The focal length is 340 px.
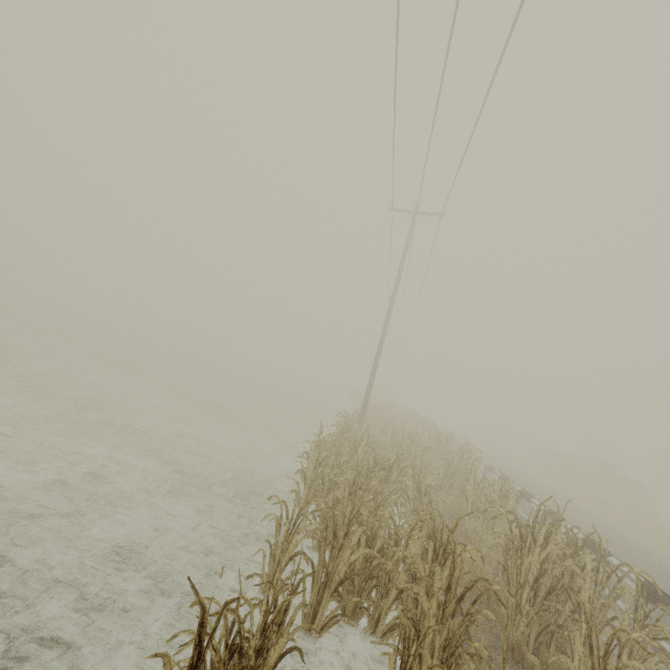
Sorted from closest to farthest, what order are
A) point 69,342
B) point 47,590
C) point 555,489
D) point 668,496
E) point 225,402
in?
point 47,590 < point 225,402 < point 69,342 < point 555,489 < point 668,496

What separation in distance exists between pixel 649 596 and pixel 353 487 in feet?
19.0

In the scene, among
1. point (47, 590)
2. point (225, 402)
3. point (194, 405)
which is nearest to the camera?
point (47, 590)

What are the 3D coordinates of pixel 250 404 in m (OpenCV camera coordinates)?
(-4.45, 3.67, 17.67)

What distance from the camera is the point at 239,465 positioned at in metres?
8.95

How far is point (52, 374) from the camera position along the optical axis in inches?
447

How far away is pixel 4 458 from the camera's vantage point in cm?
576

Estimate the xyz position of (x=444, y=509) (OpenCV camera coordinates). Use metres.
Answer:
(3.09, 4.92, 9.46)

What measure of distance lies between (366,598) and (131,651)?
2.65m

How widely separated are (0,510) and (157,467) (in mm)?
2855

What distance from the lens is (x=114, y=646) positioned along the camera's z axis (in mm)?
3293

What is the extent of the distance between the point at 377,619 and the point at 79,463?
19.5ft

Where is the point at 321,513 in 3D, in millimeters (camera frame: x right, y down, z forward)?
(-225, 3074, 5770)

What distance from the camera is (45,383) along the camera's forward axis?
10172mm

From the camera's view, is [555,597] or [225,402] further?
[225,402]

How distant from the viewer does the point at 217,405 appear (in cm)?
1497

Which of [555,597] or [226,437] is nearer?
[555,597]

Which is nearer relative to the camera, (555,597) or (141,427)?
(555,597)

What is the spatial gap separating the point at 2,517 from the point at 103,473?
1.89 m

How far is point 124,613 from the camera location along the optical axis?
3662 mm

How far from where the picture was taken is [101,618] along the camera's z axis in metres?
3.53

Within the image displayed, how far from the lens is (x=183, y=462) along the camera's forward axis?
799cm
